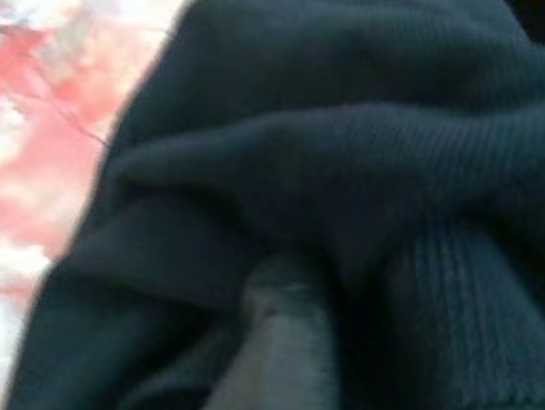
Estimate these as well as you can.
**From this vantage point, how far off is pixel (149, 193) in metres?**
0.131

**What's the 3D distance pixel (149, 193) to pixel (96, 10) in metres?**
0.221

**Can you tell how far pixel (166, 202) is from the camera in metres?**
0.124

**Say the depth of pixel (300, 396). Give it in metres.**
0.059

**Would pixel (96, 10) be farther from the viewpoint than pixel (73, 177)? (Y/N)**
Y.

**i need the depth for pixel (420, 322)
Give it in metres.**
0.062

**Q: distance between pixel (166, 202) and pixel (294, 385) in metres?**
0.071

